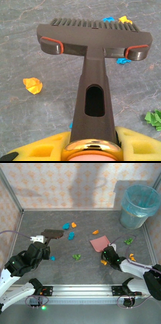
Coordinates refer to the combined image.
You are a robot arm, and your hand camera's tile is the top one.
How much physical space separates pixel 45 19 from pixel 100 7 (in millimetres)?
195

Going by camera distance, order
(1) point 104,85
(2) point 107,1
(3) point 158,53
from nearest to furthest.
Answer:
(1) point 104,85, (3) point 158,53, (2) point 107,1

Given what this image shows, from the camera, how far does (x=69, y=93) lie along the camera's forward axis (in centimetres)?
36.5

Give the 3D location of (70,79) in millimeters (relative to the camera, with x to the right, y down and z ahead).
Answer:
(-25, -4, 382)

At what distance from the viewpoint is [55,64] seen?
40.1 cm

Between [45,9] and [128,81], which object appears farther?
[45,9]

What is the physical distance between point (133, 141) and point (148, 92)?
336 millimetres

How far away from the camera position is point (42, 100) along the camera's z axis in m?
0.357

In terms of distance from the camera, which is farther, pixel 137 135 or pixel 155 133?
pixel 155 133

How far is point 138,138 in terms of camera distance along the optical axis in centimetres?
7.0

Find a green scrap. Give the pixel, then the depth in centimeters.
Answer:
(158, 119), 30.8 centimeters

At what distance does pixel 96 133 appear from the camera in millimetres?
66

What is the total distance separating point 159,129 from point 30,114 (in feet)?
1.002

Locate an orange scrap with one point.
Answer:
[32,84]

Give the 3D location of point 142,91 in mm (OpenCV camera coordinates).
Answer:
(163, 28, 369)

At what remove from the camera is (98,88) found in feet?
0.309

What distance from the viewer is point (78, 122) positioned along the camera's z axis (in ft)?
0.240

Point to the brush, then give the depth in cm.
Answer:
(93, 37), 16.0 cm

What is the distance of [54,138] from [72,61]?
0.338 m

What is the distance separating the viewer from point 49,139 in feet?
0.249
